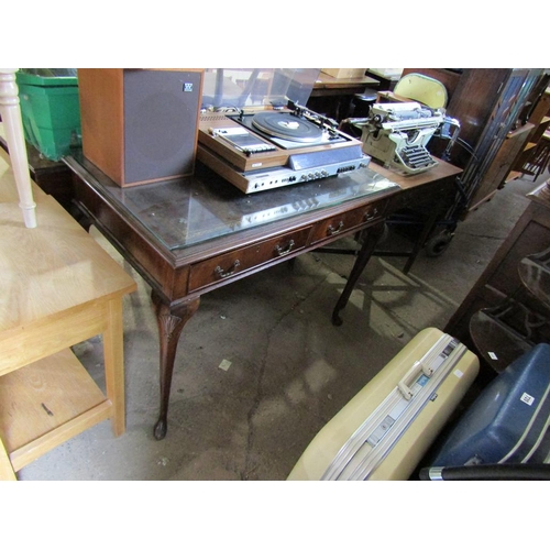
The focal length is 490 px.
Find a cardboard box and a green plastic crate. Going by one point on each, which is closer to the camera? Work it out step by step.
Cardboard box: at (344, 73), depth ≈ 311.7 cm
Green plastic crate: at (50, 112), depth ≈ 154.4 cm
Comparison: 154.4 < 311.7
Closer to the camera: green plastic crate
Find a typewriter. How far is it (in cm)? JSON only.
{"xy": [404, 134], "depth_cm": 213.4}
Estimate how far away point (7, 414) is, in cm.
154.2
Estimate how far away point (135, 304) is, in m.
2.270
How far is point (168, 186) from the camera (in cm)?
156.0
